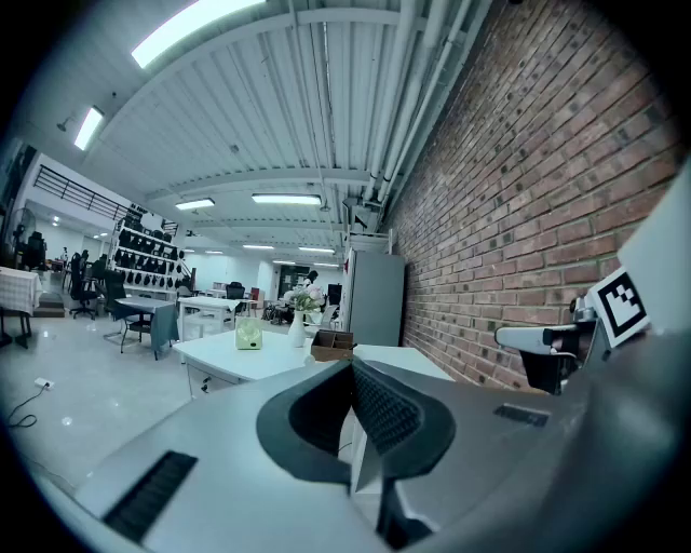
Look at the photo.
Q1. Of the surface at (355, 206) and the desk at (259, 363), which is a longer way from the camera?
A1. the surface at (355, 206)

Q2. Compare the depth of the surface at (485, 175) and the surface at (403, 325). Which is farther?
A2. the surface at (403, 325)

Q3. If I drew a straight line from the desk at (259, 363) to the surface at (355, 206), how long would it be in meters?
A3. 2.68 metres

